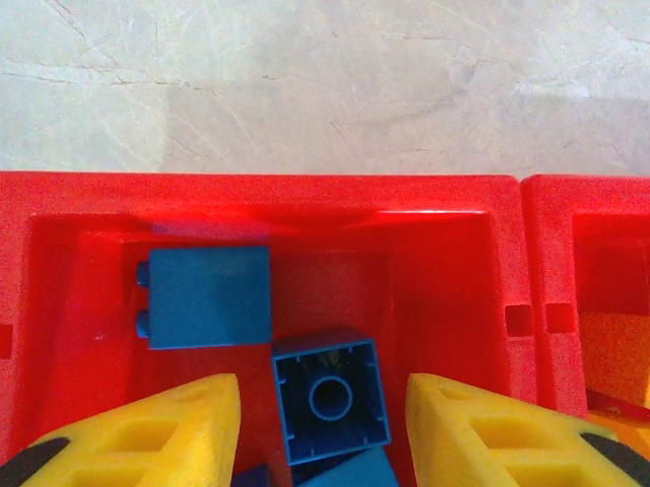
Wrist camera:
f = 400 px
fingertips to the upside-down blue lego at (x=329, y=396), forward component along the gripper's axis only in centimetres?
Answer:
Approximately 2.5cm.
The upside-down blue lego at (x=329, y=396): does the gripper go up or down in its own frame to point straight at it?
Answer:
Down.
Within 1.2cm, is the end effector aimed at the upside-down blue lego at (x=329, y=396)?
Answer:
No.
